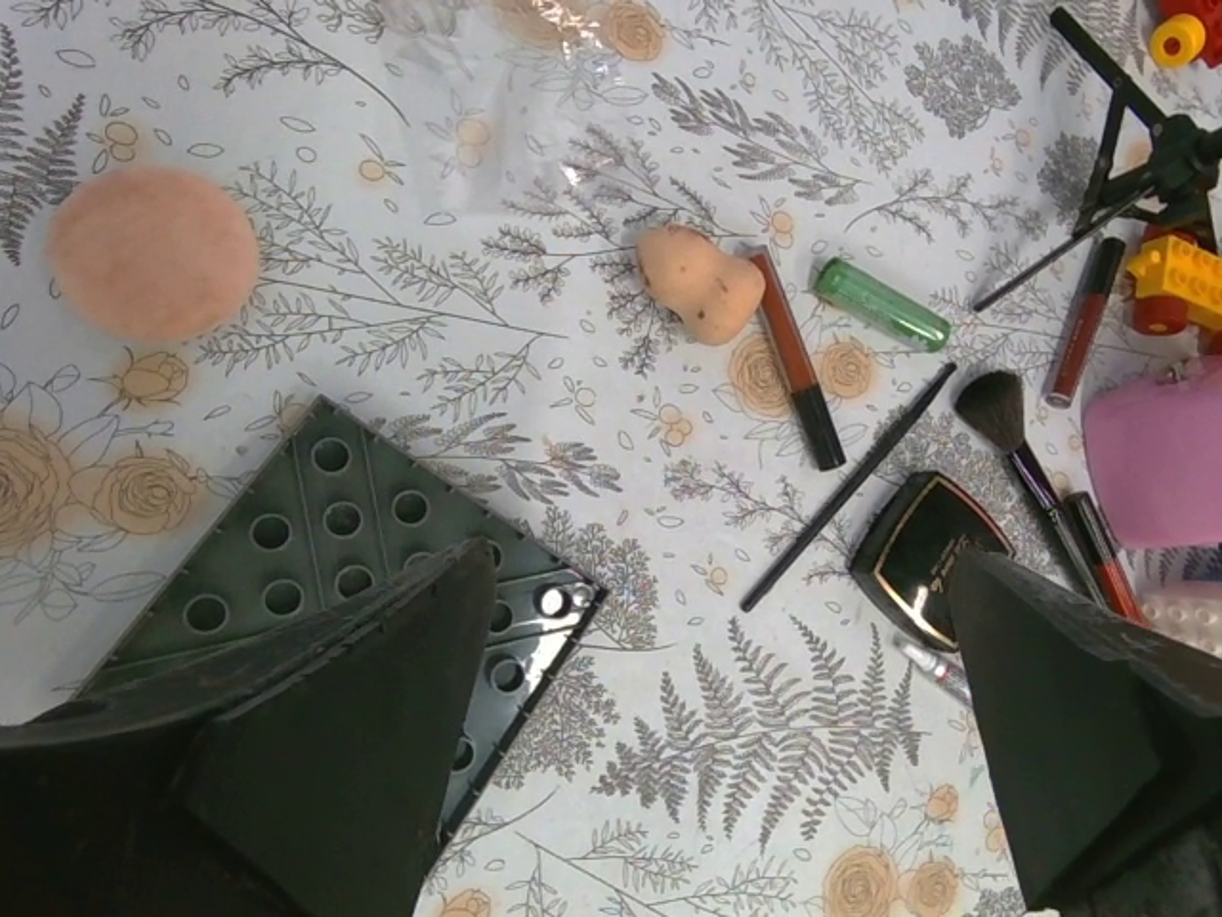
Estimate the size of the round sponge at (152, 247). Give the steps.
Physical size ≈ 5.9 cm
Opposite edges: (132, 168), (175, 338)
Size in the image = √((175 - 132)² + (338 - 168)²) = 175 px
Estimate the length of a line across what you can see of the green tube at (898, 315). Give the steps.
Physical size ≈ 7.1 cm
Opposite edges: (820, 271), (946, 343)
Size in the image = √((946 - 820)² + (343 - 271)²) = 145 px
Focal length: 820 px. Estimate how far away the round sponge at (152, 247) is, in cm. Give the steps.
Depth = focal length · physical size / size in the image = 820 · 5.9 / 175 = 27.6 cm
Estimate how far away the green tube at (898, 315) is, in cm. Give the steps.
Depth = focal length · physical size / size in the image = 820 · 7.1 / 145 = 40.2 cm
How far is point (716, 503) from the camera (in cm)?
35.6
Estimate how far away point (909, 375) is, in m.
0.402
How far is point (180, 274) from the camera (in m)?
0.275
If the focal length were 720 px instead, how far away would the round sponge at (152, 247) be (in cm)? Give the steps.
Depth = focal length · physical size / size in the image = 720 · 5.9 / 175 = 24.3 cm
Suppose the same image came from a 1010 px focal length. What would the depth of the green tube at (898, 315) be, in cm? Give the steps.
Depth = focal length · physical size / size in the image = 1010 · 7.1 / 145 = 49.5 cm
